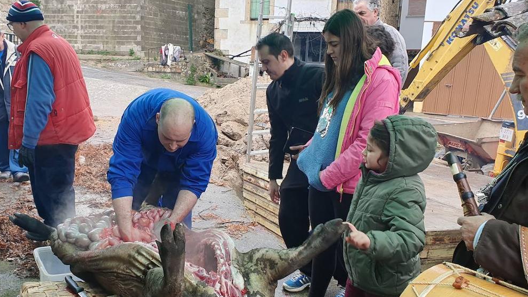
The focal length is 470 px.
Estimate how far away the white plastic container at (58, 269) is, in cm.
360.2
